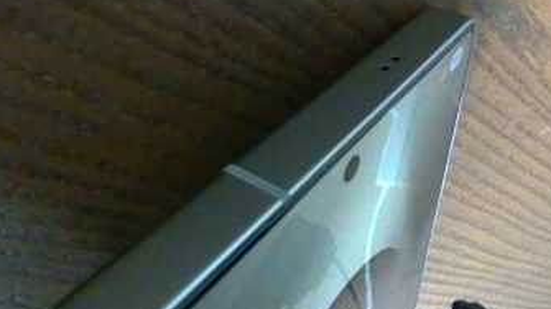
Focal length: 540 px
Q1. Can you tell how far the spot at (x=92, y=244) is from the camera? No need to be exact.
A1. 3 in, roughly.

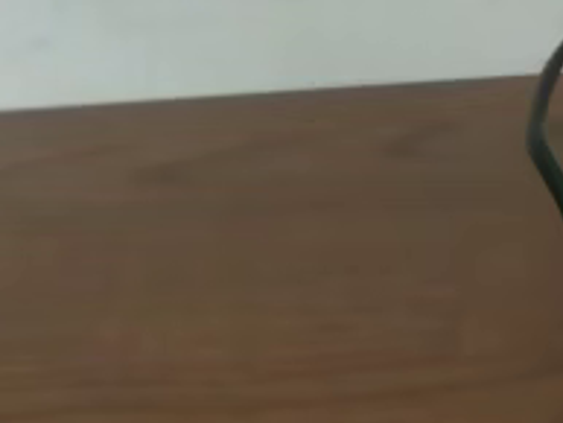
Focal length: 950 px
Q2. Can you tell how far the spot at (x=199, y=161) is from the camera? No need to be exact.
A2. 22 in, roughly.

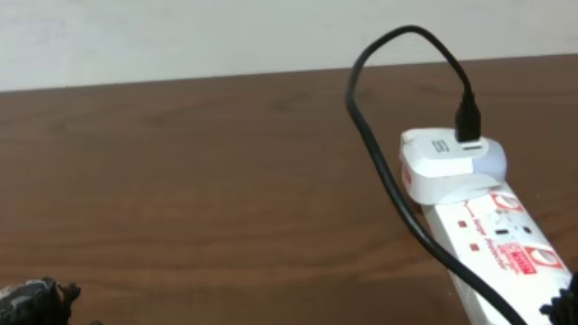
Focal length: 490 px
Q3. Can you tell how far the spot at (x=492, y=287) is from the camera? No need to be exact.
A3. 11 in, roughly.

